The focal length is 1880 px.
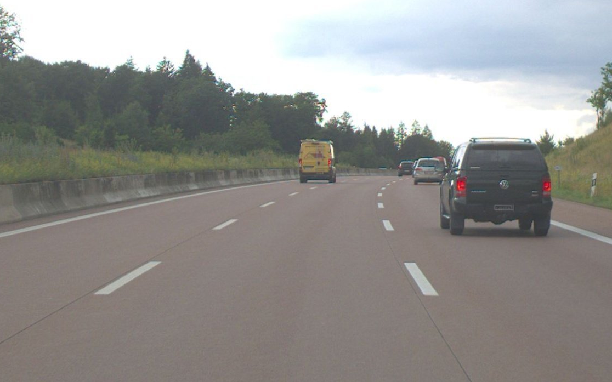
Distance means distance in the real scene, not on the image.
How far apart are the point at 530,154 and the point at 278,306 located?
15.9m

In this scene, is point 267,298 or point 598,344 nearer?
point 598,344

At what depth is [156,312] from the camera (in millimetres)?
17593

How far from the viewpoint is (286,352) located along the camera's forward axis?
46.3ft

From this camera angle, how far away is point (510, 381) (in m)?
12.5

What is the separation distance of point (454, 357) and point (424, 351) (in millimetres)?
331

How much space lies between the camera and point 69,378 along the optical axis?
12502 millimetres

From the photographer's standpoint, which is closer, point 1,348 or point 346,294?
point 1,348

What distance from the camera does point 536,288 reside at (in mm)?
21148

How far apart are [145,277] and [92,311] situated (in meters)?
4.73

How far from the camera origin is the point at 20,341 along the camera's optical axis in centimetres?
1473

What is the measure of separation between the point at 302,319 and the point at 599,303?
376 centimetres

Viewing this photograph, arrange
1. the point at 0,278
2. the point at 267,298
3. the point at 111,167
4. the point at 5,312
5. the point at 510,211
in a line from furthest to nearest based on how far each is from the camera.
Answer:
the point at 111,167 → the point at 510,211 → the point at 0,278 → the point at 267,298 → the point at 5,312

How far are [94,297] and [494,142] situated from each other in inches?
628

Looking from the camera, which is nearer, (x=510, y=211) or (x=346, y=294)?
(x=346, y=294)

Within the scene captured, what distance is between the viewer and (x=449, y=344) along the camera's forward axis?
14.8 m

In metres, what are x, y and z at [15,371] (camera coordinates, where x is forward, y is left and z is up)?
(12.88, 1.99, -1.22)

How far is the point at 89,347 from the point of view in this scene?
47.1ft

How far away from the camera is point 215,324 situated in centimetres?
1637

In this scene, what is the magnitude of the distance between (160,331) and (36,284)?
5717 millimetres

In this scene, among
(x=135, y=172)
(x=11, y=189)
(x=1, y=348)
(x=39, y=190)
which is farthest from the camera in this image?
(x=135, y=172)

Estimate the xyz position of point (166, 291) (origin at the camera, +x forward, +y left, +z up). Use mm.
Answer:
(20103, 1487, -1066)

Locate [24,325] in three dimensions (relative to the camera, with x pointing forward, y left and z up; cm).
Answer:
(1611, 241, -115)
